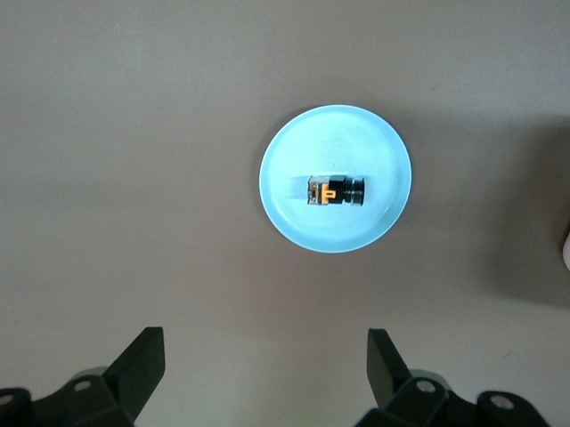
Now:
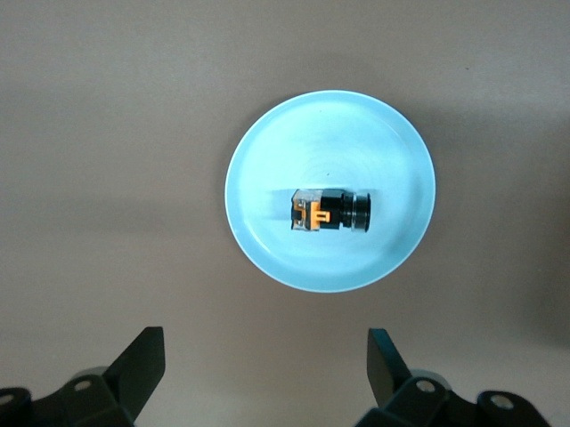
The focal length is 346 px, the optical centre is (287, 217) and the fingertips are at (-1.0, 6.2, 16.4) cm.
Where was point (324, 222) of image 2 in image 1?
[331, 198]
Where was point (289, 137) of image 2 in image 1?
[305, 138]
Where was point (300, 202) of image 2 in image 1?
[314, 184]
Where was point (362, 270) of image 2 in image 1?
[359, 236]
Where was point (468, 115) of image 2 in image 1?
[434, 121]
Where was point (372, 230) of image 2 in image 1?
[366, 205]
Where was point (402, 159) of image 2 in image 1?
[387, 154]
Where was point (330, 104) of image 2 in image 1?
[336, 114]
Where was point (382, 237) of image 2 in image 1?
[373, 211]
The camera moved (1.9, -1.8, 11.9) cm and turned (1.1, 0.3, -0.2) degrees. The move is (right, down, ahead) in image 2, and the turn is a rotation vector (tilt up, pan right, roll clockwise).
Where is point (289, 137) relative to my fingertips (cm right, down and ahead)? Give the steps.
Same point in image 1: (305, 138)
Lens distortion: small, but the shift is too small to rely on once the turn is undone
Estimated depth ≈ 30.5 cm
Right of the camera = (x - centre x) · depth / focal length = (289 - 287) · 30.5 / 346 = 0.2 cm
Down from the camera = (y - centre y) · depth / focal length = (137 - 217) · 30.5 / 346 = -7.1 cm
Offset = (right, down, depth) - fingertips = (0.2, -7.1, 30.5) - (-1.0, 6.2, 16.4) = (1.2, -13.3, 14.1) cm
Would closing now pinch that exact spot? no
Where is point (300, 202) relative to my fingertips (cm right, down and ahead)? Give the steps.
Same point in image 1: (314, 184)
Lens distortion: small
Without the rotation = (314, 184) rotated by (-1.1, -0.3, 0.2) degrees = (312, 191)
Disparity in x = 312 - 300 = 12 px
Pixels from centre = 312 - 287 = 25 px
Depth = (focal length · move right - pixels from centre · move ahead) / disparity = (346 · 1.9 - 25 · 11.9) / 12 = (657.4 - 297.5) / 12 = 359.9 / 12 = 30.0 cm
Right of the camera = (x - centre x) · depth / focal length = (300 - 287) · 30.0 / 346 = 1.1 cm
Down from the camera = (y - centre y) · depth / focal length = (202 - 217) · 30.0 / 346 = -1.3 cm
Offset = (right, down, depth) - fingertips = (1.1, -1.3, 30.0) - (-1.0, 6.2, 16.4) = (2.1, -7.5, 13.6) cm
Would closing now pinch that exact spot? no
